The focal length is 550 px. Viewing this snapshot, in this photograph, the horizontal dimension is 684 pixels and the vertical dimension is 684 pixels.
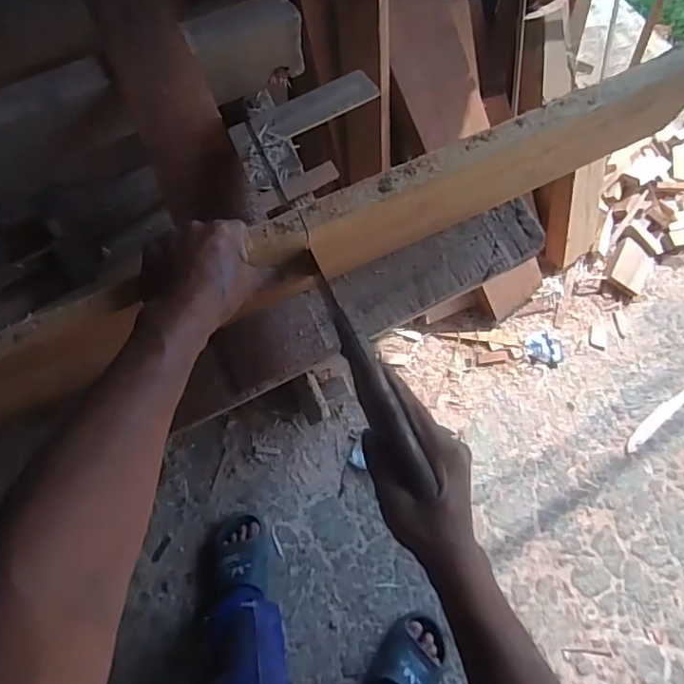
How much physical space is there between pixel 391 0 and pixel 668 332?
42.04 inches

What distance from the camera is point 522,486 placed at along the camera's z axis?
1336mm

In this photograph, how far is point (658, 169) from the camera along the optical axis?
4.698 ft

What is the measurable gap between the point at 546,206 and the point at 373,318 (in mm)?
827

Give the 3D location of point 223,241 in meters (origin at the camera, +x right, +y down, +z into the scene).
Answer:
(-0.104, -0.090, 0.466)

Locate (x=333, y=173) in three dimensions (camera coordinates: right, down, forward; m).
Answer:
(-0.013, -0.259, 0.800)

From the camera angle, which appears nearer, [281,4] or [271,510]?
[281,4]

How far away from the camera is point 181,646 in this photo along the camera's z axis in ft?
4.05

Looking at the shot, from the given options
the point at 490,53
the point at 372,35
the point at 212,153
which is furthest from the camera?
the point at 490,53

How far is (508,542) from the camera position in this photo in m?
1.31

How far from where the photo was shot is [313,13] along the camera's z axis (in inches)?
33.71

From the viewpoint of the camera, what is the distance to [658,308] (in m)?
1.41

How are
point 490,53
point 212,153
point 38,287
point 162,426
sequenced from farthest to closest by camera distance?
1. point 490,53
2. point 38,287
3. point 212,153
4. point 162,426

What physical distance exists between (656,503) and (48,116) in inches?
56.25

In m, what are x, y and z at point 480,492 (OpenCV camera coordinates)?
(0.304, 0.318, 1.326)

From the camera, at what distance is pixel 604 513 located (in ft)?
4.37

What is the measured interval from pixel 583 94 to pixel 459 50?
0.50 metres

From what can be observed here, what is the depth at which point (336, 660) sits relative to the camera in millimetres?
1250

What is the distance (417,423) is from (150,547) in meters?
1.00

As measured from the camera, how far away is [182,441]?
1.28 metres

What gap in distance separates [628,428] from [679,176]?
688mm

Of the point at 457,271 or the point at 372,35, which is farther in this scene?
the point at 372,35

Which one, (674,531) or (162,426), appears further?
(674,531)
